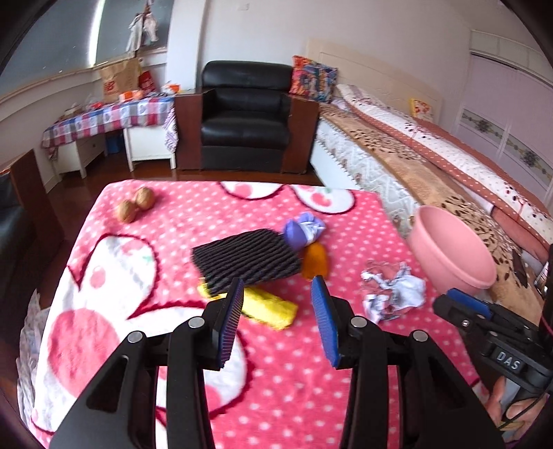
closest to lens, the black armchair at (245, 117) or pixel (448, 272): Pixel (448, 272).
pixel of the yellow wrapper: (268, 305)
